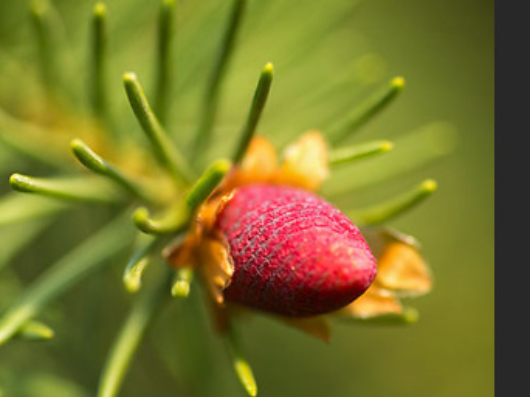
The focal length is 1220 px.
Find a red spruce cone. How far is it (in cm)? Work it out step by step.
Pixel: (293, 252)
Opposite edges: (219, 214), (366, 289)
Size in the image = √((366 − 219)² + (289 − 214)²) = 165 px
True size ≈ 1.3 cm
Depth = focal length × true size ÷ size in the image = 1220 × 1.3 ÷ 165 = 9.6 cm
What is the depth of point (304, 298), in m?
0.095
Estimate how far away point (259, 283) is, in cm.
9.7
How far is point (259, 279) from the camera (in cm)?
9.7
